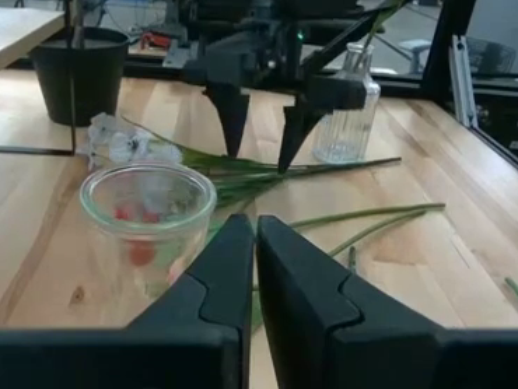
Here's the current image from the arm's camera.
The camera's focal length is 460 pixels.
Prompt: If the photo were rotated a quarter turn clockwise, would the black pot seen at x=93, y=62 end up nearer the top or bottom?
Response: top

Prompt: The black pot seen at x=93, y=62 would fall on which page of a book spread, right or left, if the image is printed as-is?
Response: left

